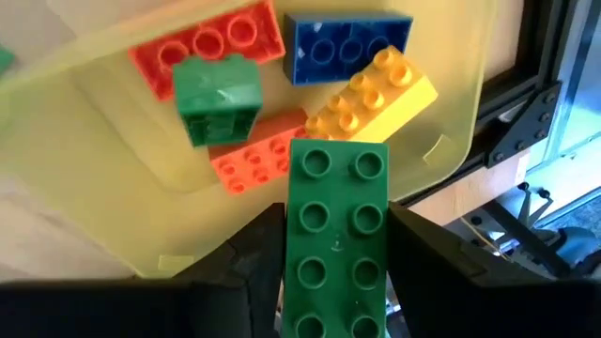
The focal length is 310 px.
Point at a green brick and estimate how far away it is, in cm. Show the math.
Location: (334, 278)
Endpoints: (287, 238), (385, 240)
Size in the image = sqrt((385 - 287)**2 + (240 - 238)**2) = 98 px
Real size ~ 3.1 cm
Distance from the camera = focal length * real size / size in the image = 310 * 3.1 / 98 = 9.8 cm
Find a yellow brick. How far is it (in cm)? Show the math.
Location: (389, 92)
Endpoints: (348, 85), (392, 133)
Size in the image = sqrt((392 - 348)**2 + (133 - 85)**2) = 65 px
Real size ~ 3.4 cm
Distance from the camera = focal length * real size / size in the image = 310 * 3.4 / 65 = 16.2 cm
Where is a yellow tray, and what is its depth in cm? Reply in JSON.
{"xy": [99, 153], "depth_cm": 17.4}
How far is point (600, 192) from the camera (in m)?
2.567
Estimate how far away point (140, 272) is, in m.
0.145
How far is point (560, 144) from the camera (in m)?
2.051
